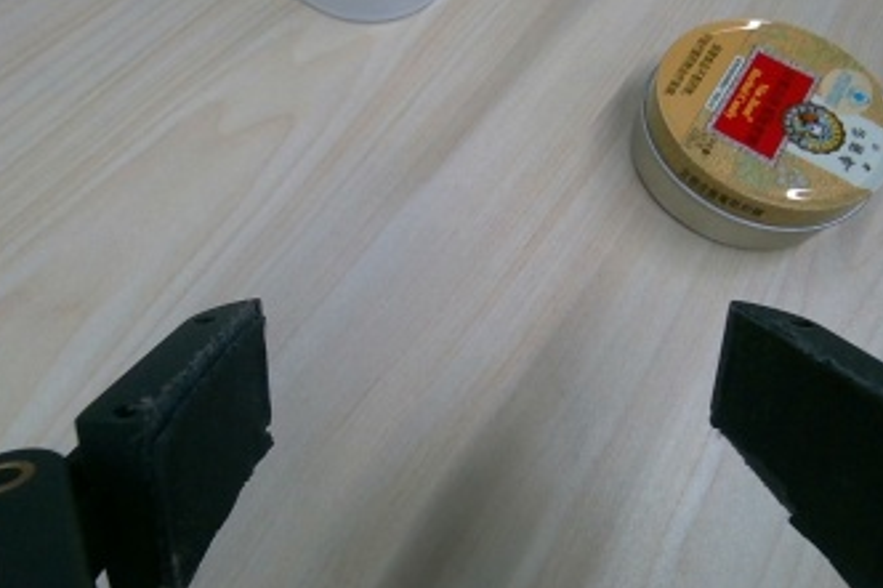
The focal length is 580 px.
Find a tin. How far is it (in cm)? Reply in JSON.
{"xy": [764, 134], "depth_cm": 16.0}
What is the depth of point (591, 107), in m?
0.191
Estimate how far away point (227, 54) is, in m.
0.191
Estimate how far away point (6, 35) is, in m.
0.190
